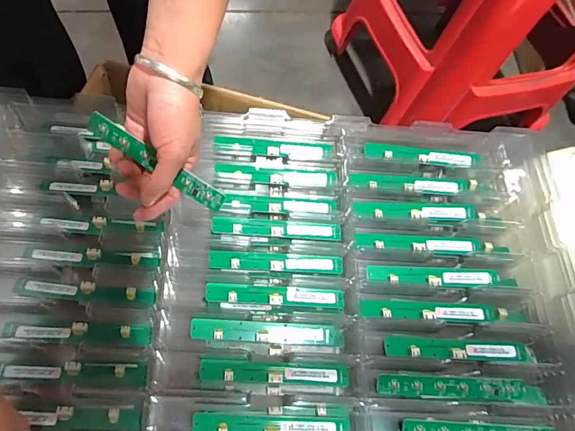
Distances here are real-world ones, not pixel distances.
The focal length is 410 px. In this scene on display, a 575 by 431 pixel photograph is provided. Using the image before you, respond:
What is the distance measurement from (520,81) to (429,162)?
0.412m

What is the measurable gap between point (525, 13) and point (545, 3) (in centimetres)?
2.5

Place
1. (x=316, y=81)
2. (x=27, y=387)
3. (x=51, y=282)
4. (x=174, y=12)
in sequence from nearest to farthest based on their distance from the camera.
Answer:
1. (x=174, y=12)
2. (x=27, y=387)
3. (x=51, y=282)
4. (x=316, y=81)

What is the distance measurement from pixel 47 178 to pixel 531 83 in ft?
2.686

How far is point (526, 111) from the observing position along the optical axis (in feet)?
3.248

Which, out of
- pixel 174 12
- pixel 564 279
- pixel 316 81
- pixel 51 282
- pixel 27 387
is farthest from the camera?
pixel 316 81

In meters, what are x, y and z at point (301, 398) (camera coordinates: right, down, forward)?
(0.012, 0.175, 0.378)

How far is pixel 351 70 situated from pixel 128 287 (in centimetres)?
84.7

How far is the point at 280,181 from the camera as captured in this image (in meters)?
0.477

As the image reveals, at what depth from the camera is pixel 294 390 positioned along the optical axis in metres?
0.383

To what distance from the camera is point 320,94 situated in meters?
1.014

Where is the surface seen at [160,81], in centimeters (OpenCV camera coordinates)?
(-9.6, -9.8, 30.9)

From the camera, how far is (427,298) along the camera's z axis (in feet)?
1.465

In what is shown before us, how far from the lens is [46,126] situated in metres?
0.460

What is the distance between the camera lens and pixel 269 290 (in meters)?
0.410

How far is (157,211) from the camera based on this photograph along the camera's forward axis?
363 mm

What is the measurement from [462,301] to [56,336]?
41.2cm

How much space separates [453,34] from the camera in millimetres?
759

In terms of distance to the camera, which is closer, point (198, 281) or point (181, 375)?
point (181, 375)

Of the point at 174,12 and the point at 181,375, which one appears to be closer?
the point at 174,12

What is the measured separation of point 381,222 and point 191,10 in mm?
299

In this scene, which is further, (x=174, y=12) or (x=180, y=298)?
(x=180, y=298)

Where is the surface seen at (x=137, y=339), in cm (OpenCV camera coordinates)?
(-14.6, 12.1, 37.1)
